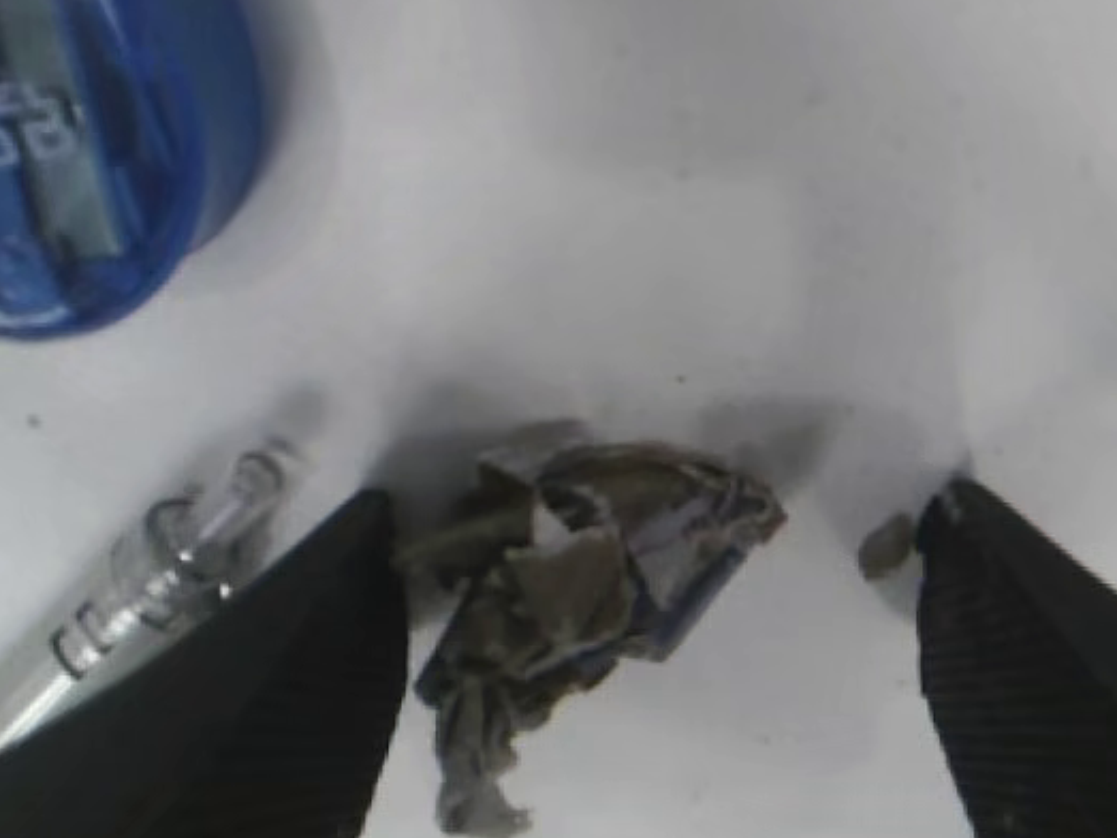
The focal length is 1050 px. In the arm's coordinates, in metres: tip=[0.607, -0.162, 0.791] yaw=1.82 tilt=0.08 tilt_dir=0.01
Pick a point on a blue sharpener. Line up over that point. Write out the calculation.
Blue sharpener: at (86, 82)
Where the gripper would land: (656, 517)
Gap right in the picture ~ -0.042 m
Gap up in the picture ~ 0.056 m
Picture right, in the arm's axes = (cos(yaw), sin(yaw)) = (cos(1.82), sin(1.82)) = (-0.247, 0.969)
Picture up, in the arm's axes = (-sin(yaw), cos(yaw)) = (-0.969, -0.247)
Move = gap right * picture right + gap up * picture up = -0.042 * (-0.247, 0.969) + 0.056 * (-0.969, -0.247) = (-0.044, -0.055) m
New position = tip + move = (0.607, -0.162) + (-0.044, -0.055) = (0.563, -0.217) m
Length of the move = sqrt((-0.044)**2 + (-0.055)**2) = 0.070 m
Lined up before moving (within 0.02 m)? 0.070 >= 0.02, so no
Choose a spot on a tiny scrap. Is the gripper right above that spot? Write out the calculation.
Tiny scrap: at (883, 546)
Where the gripper would land: (656, 517)
Gap right in the picture ~ 0.026 m
Gap up in the picture ~ -0.003 m
Picture right, in the arm's axes = (cos(yaw), sin(yaw)) = (cos(1.82), sin(1.82)) = (-0.247, 0.969)
Picture up, in the arm's axes = (-sin(yaw), cos(yaw)) = (-0.969, -0.247)
Move = gap right * picture right + gap up * picture up = 0.026 * (-0.247, 0.969) + (-0.003) * (-0.969, -0.247) = (-0.004, 0.026) m
New position = tip + move = (0.607, -0.162) + (-0.004, 0.026) = (0.603, -0.136) m
Length of the move = sqrt((-0.004)**2 + 0.026**2) = 0.026 m
Lined up (within 0.02 m)? 0.026 >= 0.02, so no
